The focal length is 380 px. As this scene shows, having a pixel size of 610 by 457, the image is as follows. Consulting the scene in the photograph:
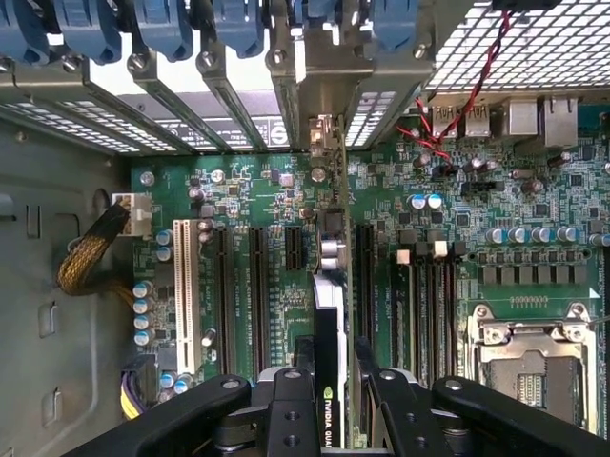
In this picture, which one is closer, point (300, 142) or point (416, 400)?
point (416, 400)

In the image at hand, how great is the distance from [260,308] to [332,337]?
0.08m

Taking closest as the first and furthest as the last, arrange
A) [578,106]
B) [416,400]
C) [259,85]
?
1. [416,400]
2. [259,85]
3. [578,106]

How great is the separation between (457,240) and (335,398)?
0.369 feet

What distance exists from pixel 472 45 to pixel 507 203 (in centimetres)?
11.2

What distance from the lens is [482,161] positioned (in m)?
0.21

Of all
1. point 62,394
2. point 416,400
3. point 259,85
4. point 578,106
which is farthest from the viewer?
point 578,106

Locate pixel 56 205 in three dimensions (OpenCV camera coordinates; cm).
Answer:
(-11.1, -1.2, 16.7)

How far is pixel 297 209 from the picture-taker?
0.710ft

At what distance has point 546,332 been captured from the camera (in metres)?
0.21

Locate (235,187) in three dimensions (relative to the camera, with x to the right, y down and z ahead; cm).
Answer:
(-4.0, -2.6, 21.6)

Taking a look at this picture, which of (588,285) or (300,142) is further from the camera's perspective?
(588,285)

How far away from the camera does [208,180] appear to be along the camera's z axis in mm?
216

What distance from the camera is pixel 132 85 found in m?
0.12

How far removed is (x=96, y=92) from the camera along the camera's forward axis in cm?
11.8

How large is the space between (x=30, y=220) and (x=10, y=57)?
2.67 inches

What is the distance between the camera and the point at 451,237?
0.710 ft

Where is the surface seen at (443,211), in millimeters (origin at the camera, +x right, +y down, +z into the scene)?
(79, -12, 216)

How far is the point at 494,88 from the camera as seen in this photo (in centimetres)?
17.7

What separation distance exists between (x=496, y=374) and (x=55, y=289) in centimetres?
23.3

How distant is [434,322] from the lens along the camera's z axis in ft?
0.71

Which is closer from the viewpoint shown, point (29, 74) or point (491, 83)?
point (29, 74)

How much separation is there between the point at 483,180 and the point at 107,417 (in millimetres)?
247
